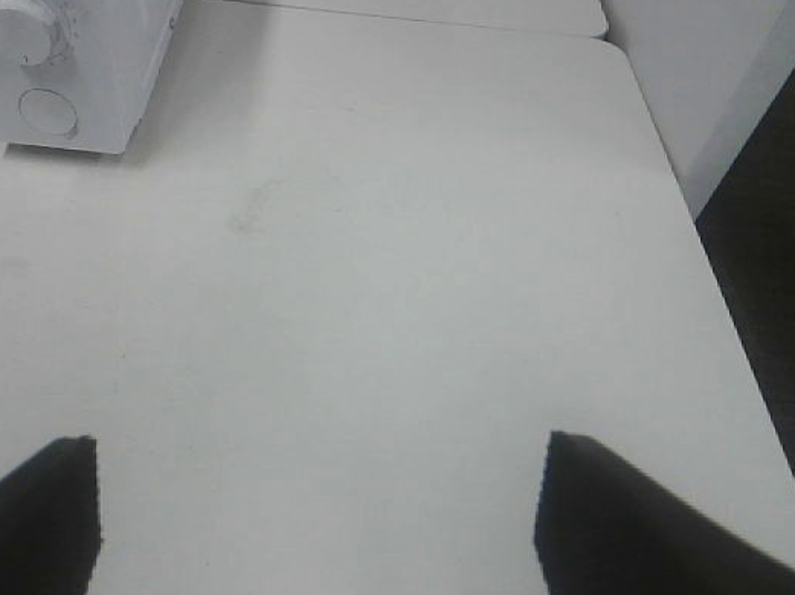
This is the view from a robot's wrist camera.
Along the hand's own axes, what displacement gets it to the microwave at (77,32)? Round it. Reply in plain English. 13 cm left, 6 cm up and 36 cm forward, relative to the hand.
